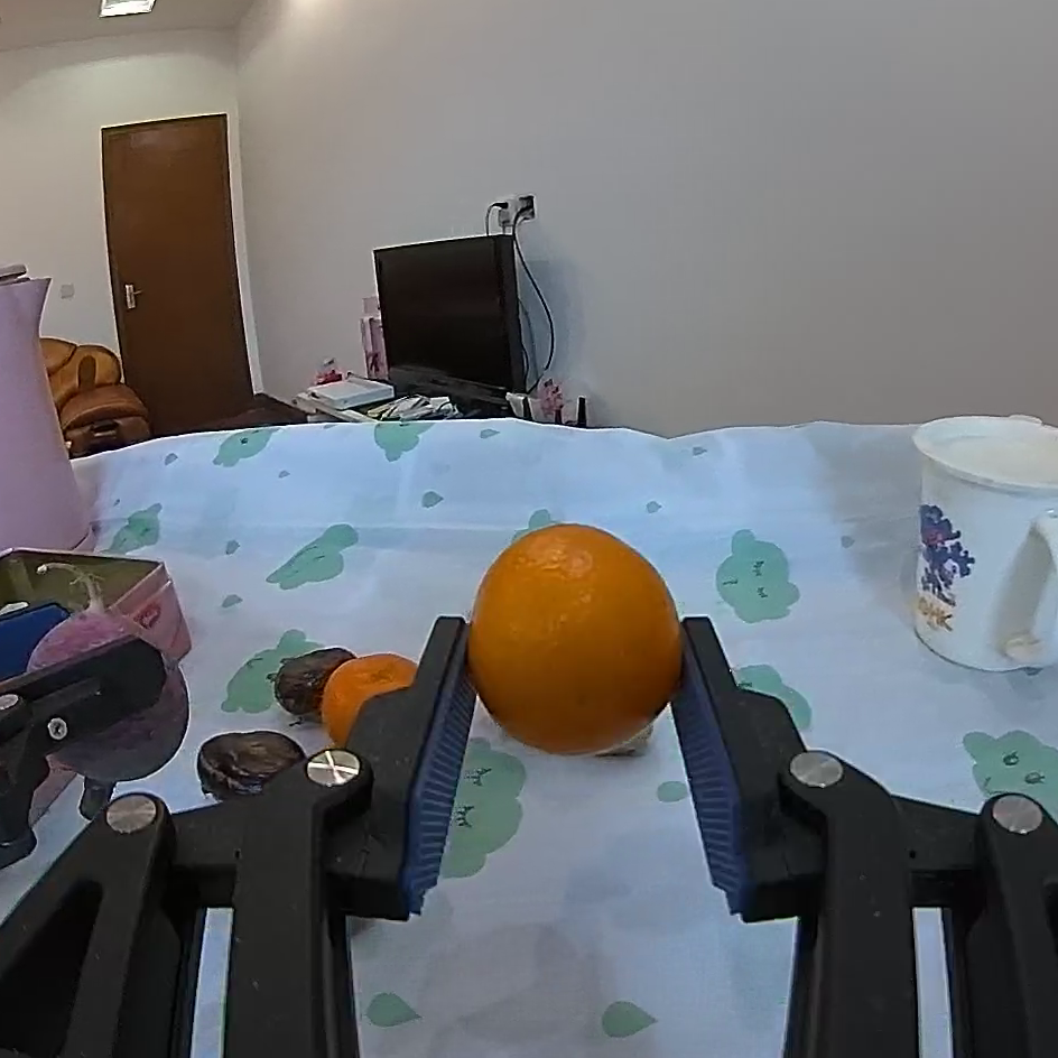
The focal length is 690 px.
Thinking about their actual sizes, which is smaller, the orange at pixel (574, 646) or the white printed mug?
The orange.

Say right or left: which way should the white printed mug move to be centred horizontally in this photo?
Left.

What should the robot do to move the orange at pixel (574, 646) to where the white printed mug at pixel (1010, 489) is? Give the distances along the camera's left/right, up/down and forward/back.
17.2 centimeters to the right, then 1.6 centimeters up, then 13.1 centimeters forward.

